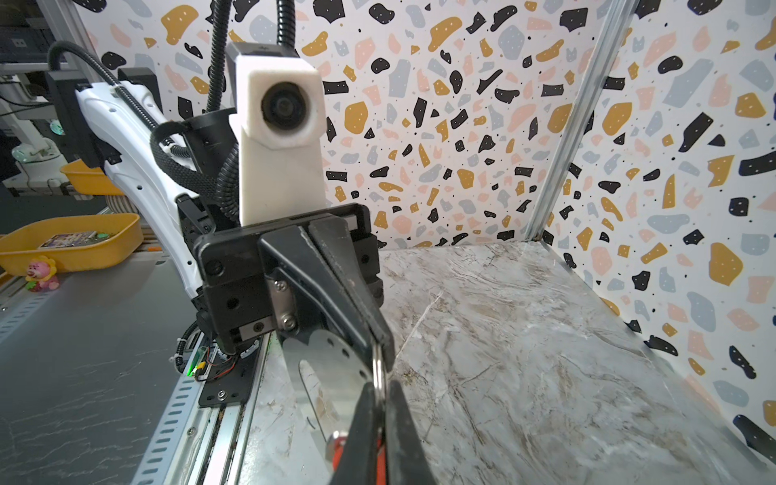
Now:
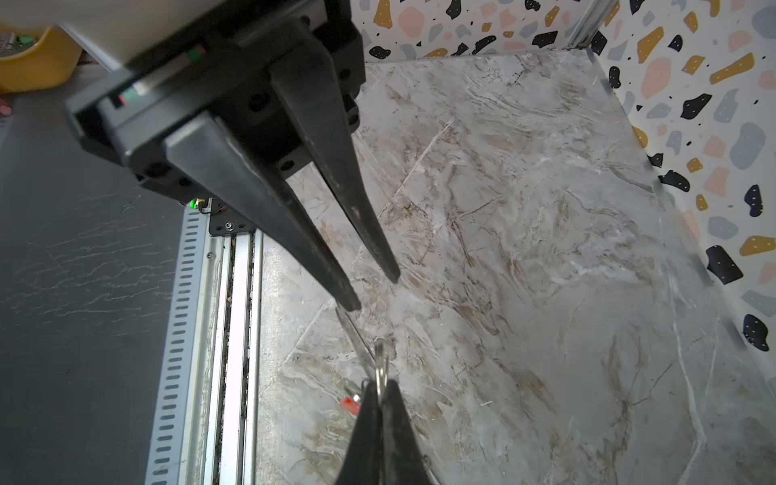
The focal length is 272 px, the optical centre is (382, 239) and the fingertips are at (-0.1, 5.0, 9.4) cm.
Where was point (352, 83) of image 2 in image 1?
[371, 266]
